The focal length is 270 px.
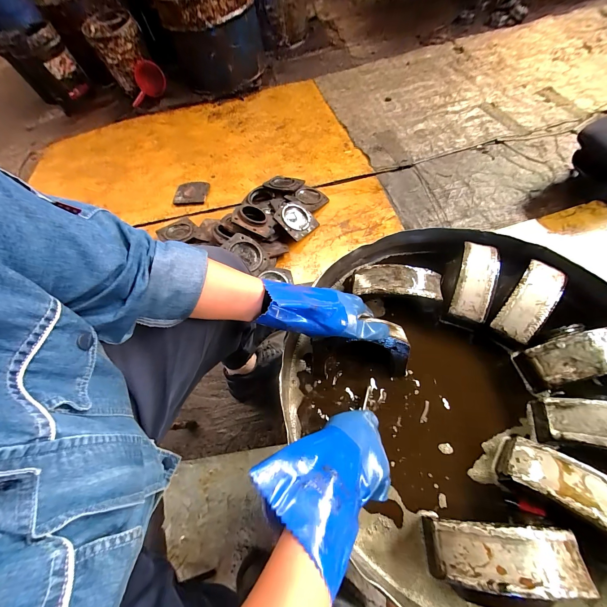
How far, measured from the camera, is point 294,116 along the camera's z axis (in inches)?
84.59

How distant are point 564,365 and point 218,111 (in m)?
2.790

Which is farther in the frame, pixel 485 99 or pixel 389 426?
pixel 485 99

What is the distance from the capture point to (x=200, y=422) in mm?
803

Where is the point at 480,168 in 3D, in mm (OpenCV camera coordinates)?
(855, -654, 1319)

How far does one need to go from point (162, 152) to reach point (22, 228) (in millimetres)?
2039

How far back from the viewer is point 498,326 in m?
0.466

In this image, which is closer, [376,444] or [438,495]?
[376,444]

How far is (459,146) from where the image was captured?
4.836 ft

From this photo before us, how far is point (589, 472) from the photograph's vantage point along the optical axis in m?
0.341

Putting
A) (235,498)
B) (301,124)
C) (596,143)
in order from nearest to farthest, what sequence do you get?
1. (235,498)
2. (596,143)
3. (301,124)

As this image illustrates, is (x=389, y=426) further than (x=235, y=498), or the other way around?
(x=235, y=498)

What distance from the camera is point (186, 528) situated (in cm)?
67.5

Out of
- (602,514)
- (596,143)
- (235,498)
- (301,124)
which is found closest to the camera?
(602,514)

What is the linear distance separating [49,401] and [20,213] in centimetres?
14.6

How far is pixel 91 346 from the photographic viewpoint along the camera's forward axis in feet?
0.854

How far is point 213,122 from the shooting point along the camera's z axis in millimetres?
2179

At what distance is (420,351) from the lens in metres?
0.507

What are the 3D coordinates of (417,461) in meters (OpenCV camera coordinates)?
(0.175, 0.243, 0.421)

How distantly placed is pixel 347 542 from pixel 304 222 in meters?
1.080

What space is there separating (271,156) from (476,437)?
5.725 ft

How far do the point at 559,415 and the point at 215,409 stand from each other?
0.775 m

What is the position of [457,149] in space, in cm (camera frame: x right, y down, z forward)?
(82.4, -82.4, 146.3)
